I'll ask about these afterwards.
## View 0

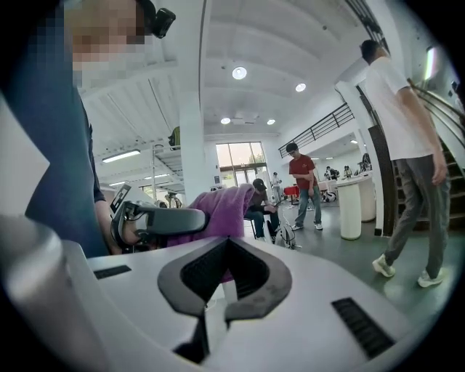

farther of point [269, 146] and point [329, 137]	Point [269, 146]
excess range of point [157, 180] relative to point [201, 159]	3.70 m
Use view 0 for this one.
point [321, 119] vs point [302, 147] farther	Point [302, 147]
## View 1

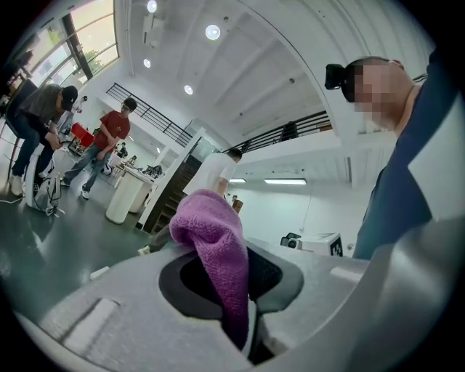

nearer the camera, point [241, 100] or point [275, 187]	Point [275, 187]
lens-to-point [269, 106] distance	4.49 m
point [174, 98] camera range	4.94 m
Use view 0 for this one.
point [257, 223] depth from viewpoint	1.65 m
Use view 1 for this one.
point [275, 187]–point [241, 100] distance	4.76 m
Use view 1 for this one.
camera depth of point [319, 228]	1.87 m
